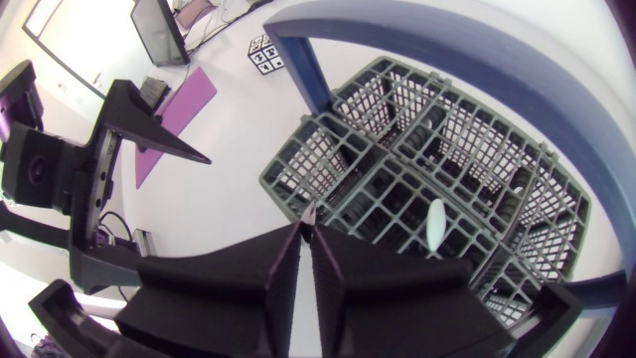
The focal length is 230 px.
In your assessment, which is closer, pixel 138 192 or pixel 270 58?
pixel 270 58

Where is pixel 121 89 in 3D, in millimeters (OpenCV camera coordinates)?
(-123, -52, 104)

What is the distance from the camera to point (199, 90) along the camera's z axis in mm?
528

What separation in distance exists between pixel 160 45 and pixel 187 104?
1.629ft

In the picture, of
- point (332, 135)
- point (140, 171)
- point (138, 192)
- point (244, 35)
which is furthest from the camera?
point (244, 35)

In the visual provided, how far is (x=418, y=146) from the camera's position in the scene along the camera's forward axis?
13.0 cm

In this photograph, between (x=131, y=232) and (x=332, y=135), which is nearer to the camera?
(x=332, y=135)

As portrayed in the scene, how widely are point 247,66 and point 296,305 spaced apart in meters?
0.486

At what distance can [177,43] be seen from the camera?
23.20 inches

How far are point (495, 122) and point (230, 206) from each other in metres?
0.336

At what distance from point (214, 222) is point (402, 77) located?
319mm

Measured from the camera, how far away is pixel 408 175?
0.118m

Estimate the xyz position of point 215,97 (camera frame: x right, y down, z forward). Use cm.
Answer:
(-21.8, -16.2, 47.7)

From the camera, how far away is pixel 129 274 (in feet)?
0.307

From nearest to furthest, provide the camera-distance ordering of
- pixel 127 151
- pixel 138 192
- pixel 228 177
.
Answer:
pixel 228 177 < pixel 138 192 < pixel 127 151

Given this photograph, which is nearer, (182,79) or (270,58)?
(270,58)

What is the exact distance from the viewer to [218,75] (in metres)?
0.525

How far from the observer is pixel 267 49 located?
0.376m

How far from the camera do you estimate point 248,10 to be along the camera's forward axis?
0.678 m

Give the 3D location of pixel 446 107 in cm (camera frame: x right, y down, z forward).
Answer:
(9.5, -4.1, 13.2)

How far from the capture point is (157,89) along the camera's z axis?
0.675m

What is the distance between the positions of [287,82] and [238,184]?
202mm

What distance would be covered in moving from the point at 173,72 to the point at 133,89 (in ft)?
2.731
